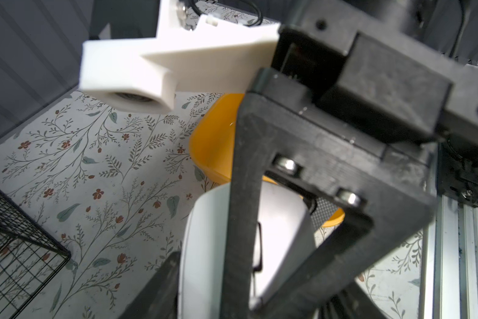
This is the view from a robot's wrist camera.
The black rack at (10, 257) within 30 inches of the fingers' ends? Answer yes or no.

Yes.

